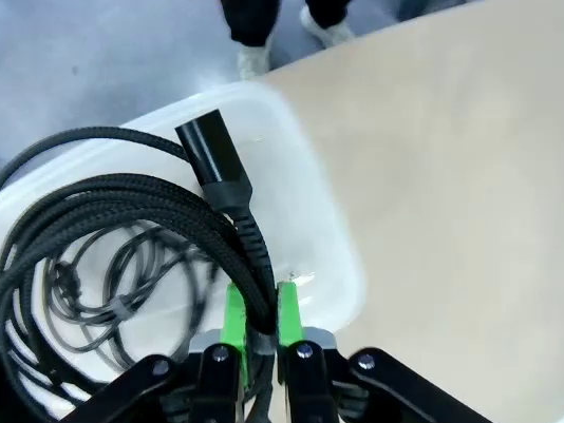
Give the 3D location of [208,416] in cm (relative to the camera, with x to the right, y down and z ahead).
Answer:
(-1.7, 4.9, 8.2)

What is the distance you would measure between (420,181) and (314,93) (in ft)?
0.488

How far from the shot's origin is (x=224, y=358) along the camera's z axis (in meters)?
0.102

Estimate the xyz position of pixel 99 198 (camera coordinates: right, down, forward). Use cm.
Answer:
(-6.5, -0.4, 12.6)

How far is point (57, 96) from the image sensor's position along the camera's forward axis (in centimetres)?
128.1

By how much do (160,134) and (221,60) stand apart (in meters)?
1.089

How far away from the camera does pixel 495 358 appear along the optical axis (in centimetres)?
40.0

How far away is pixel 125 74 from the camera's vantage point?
1280 millimetres

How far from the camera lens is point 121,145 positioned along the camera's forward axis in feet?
0.978

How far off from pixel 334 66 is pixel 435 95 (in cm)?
11.9

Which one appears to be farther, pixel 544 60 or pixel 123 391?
pixel 544 60

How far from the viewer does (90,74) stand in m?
1.280

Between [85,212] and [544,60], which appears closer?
[85,212]

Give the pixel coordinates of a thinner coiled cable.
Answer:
(101, 289)

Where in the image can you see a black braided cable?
(117, 208)

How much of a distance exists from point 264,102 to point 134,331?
264 mm

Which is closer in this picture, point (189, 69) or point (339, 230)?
point (339, 230)

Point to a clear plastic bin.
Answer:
[323, 226]

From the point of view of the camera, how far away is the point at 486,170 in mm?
396

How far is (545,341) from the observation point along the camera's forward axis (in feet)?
1.312
